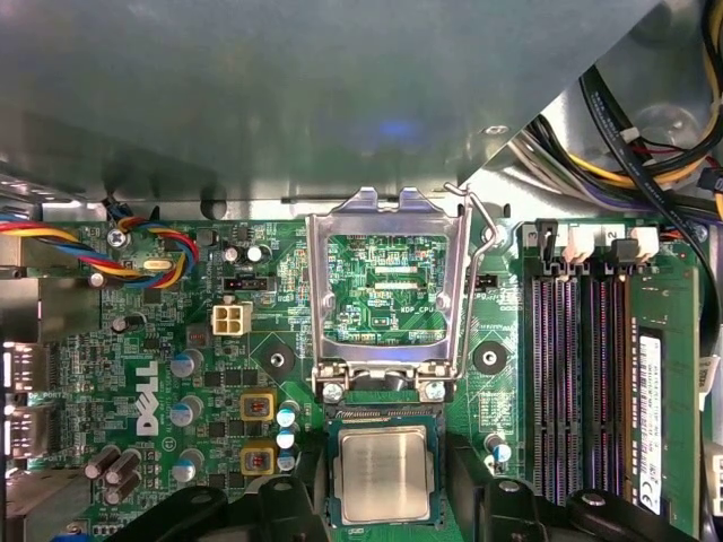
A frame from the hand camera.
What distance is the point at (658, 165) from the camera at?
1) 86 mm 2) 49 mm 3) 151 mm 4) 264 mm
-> 3
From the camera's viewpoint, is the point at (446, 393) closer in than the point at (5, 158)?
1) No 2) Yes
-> 1
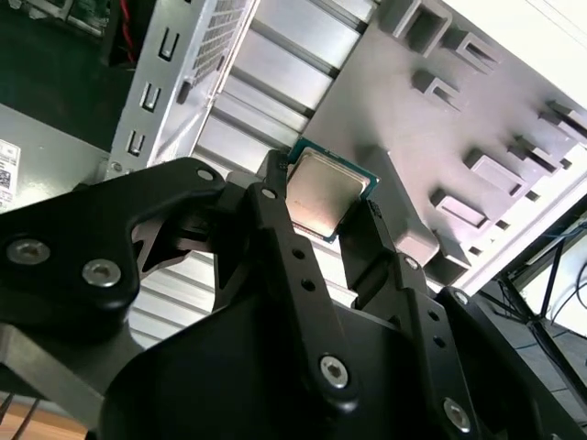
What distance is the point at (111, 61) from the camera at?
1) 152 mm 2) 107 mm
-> 1
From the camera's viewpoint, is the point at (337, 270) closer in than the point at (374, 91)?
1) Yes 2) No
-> 2
